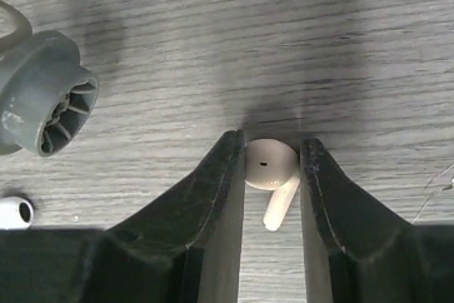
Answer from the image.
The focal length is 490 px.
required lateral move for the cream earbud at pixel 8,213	left
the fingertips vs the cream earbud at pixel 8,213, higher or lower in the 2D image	higher
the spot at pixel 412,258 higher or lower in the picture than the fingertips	lower
